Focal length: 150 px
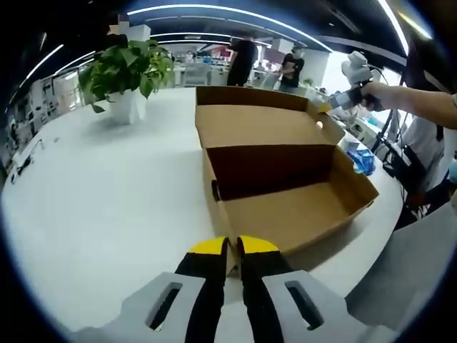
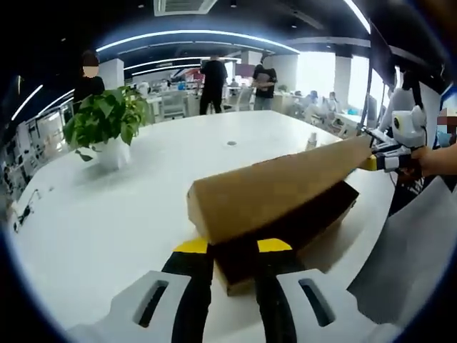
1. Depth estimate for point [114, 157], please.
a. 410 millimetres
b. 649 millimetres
a
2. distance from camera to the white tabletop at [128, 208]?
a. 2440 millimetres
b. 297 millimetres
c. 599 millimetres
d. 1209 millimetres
b
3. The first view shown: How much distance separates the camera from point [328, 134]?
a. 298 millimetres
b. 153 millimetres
a
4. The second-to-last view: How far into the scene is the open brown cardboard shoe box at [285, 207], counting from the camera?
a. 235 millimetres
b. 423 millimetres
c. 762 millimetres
a
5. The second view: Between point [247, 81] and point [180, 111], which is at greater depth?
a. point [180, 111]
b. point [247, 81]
b
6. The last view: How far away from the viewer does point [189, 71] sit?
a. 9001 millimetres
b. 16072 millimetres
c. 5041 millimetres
c
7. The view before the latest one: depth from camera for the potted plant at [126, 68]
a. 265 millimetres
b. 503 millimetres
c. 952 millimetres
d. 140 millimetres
a
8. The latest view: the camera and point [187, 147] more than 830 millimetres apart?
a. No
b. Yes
a
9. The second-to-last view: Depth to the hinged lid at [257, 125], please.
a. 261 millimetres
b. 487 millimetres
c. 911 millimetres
a
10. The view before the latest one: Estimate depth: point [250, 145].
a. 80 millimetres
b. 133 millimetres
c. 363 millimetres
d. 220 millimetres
d
